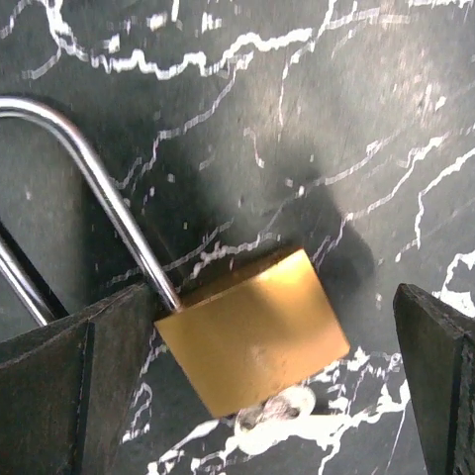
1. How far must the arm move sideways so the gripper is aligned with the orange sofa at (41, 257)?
The camera can't see the orange sofa from here.
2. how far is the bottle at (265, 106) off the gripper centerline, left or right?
I can't see the bottle here.
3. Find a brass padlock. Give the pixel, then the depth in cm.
(254, 332), 14.8 cm
